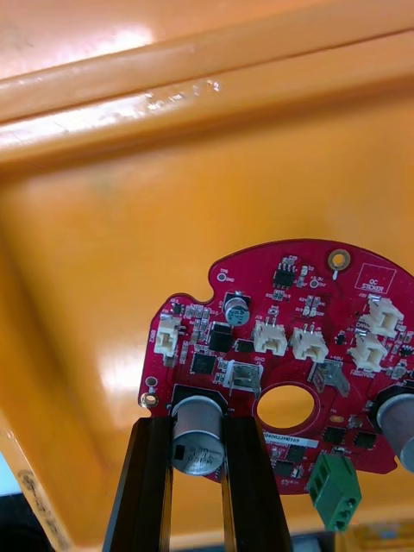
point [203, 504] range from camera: 27.9 centimeters
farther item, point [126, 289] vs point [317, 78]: point [126, 289]
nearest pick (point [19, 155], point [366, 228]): point [19, 155]
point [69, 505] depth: 25.9 centimeters
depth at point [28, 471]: 23.0 centimeters
